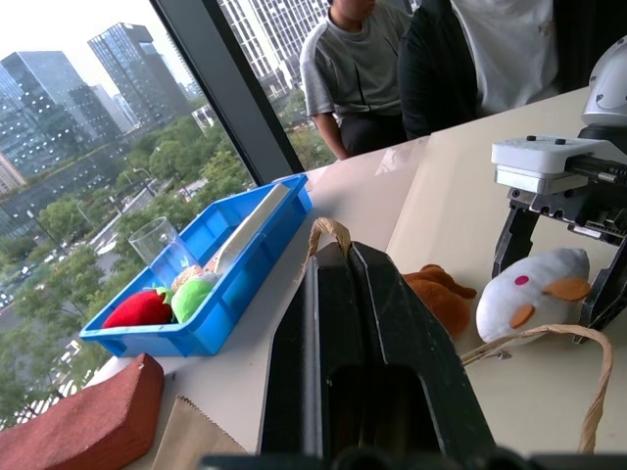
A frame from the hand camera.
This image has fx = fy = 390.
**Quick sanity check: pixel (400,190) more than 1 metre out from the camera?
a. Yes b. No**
b.

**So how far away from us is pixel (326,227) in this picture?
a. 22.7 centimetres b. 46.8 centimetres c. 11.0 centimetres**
c.

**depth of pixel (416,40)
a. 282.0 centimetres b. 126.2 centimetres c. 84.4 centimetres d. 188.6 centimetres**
c.

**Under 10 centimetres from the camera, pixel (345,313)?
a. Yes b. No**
a.

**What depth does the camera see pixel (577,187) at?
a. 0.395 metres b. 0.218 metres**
b.

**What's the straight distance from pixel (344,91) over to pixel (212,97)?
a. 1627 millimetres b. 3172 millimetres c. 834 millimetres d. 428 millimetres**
d.

